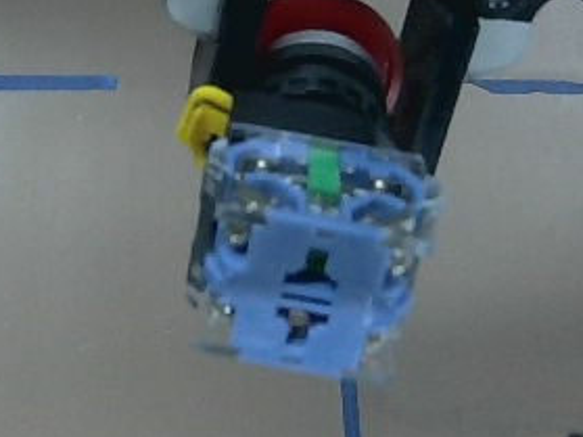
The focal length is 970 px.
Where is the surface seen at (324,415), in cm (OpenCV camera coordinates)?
(1.9, 11.8, 60.6)

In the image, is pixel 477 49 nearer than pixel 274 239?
No

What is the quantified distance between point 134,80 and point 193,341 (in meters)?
0.17

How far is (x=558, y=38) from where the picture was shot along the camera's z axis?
68.6cm

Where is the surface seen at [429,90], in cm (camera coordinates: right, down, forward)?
(2.9, -2.7, 20.3)

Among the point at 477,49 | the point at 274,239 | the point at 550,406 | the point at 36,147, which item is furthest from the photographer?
the point at 550,406

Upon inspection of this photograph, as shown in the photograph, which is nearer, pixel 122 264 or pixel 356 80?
pixel 356 80

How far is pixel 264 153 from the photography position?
0.17 metres

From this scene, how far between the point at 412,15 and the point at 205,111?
0.06 metres

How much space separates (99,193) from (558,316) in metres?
0.30

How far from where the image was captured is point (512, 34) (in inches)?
7.59

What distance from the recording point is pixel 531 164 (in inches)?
26.17

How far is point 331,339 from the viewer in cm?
18.2

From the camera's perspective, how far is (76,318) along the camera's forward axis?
57.9 centimetres

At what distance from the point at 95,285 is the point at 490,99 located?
0.957 feet

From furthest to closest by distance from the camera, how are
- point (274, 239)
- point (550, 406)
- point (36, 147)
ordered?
1. point (550, 406)
2. point (36, 147)
3. point (274, 239)

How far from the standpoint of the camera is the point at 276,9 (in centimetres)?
19.5

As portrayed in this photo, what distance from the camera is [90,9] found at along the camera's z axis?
609 mm

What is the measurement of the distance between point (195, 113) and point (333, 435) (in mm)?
445

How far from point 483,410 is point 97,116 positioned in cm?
30.3

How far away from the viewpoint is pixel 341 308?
17.7 cm

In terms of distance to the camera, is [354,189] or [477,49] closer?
[354,189]

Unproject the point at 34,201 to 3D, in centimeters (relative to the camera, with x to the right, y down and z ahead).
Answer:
(-15.7, -1.0, 58.3)
